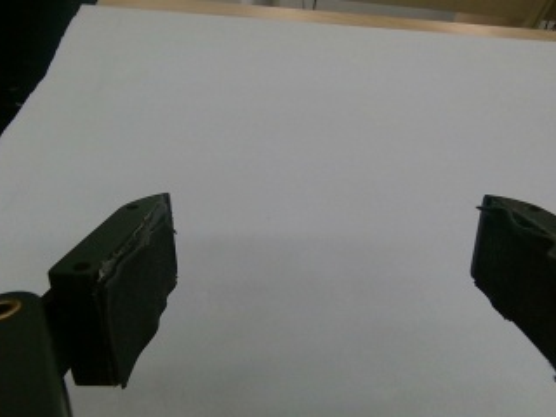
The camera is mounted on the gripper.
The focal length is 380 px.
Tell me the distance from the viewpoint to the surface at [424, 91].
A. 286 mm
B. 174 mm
A
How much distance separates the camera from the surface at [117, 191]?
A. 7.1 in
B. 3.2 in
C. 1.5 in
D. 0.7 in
A
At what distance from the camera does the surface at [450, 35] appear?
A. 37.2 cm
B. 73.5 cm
A
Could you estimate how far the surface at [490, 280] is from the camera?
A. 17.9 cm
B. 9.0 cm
B
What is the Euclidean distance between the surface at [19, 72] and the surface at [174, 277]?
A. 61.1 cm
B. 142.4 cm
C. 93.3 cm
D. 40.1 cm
B
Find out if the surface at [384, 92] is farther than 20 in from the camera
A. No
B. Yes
A
